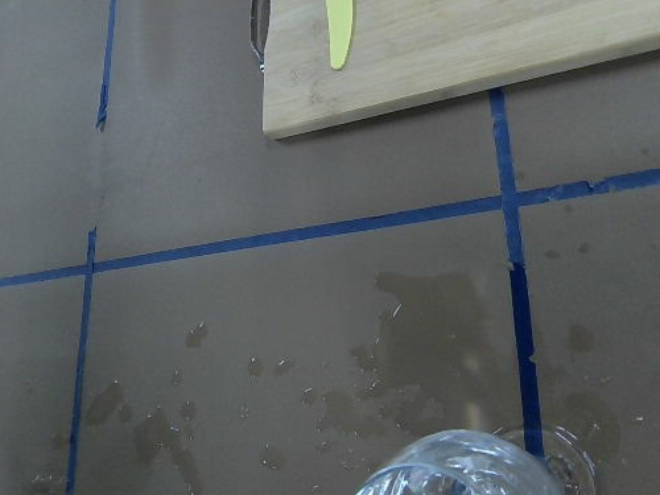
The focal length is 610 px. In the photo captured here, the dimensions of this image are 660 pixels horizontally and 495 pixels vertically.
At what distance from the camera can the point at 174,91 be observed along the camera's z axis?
1.919ft

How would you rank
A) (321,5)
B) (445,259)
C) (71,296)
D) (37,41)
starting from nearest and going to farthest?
(445,259), (321,5), (71,296), (37,41)

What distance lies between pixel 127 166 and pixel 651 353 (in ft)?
1.552

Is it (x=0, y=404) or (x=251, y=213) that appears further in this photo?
(x=0, y=404)

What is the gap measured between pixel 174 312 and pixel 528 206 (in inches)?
11.96

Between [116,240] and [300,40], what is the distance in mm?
257

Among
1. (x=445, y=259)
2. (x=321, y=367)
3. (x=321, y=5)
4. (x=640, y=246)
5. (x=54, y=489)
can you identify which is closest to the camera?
(x=640, y=246)

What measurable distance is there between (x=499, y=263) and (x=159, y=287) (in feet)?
0.979

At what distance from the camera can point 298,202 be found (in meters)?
0.489

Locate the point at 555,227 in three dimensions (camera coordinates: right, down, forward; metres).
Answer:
(0.143, -0.013, 0.392)

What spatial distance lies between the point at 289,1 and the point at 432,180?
0.209m

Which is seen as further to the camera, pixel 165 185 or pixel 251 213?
pixel 165 185

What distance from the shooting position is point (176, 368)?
51.4 centimetres

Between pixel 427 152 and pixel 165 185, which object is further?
pixel 165 185

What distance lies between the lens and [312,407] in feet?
1.467

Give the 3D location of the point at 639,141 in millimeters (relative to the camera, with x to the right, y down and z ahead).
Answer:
(190, -65, 379)

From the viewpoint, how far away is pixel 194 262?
0.529 meters

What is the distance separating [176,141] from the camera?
0.570m

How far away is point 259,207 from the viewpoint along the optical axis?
0.507 meters

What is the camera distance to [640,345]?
357 mm

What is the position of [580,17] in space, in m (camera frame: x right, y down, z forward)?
(0.162, -0.149, 0.395)

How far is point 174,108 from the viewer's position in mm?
580
